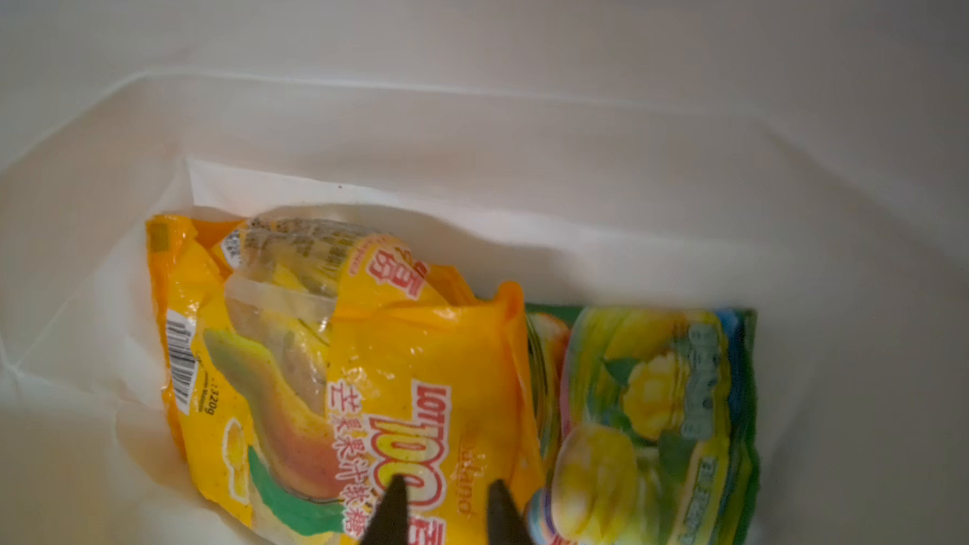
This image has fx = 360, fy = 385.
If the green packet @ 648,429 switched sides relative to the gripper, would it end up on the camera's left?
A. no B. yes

B

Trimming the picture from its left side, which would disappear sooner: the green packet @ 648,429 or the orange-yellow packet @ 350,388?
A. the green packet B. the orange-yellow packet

B

